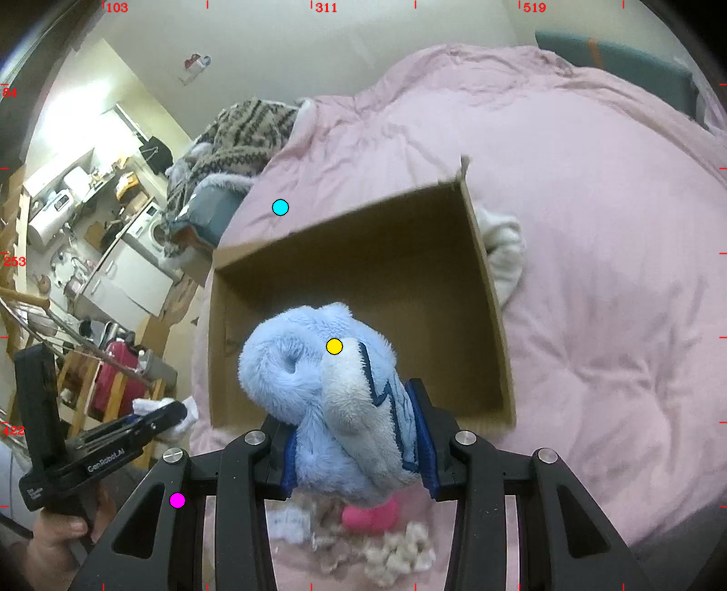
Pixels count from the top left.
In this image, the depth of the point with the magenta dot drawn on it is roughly 1.9 inches.
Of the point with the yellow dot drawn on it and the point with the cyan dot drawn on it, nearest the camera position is the point with the yellow dot drawn on it.
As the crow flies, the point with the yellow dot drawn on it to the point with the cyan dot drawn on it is 24.9 inches.
